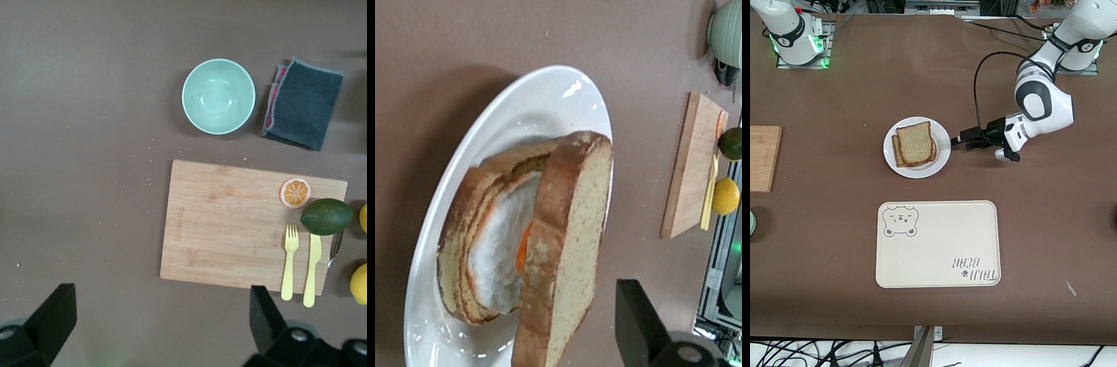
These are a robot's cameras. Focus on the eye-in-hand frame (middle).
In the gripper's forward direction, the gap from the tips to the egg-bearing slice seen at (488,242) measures 3 inches.
